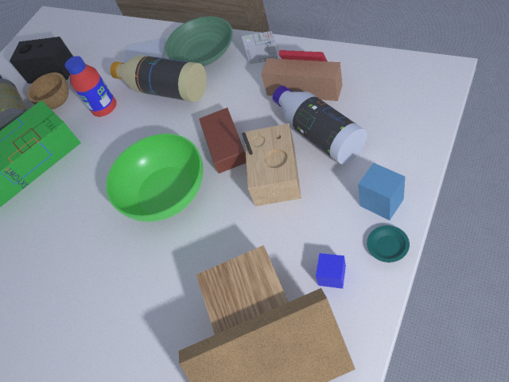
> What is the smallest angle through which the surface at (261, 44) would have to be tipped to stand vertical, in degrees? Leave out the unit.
0
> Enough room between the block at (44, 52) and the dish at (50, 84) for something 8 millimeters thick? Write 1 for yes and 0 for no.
1
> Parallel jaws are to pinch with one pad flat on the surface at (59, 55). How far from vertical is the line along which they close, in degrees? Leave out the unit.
90
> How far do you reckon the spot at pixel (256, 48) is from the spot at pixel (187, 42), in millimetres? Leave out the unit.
161
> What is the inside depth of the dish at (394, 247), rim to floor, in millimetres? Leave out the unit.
6
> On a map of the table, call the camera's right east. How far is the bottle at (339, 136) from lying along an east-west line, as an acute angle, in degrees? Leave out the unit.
51
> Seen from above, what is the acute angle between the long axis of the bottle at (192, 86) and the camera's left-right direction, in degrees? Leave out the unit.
23
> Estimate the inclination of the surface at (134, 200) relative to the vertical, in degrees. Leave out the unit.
51
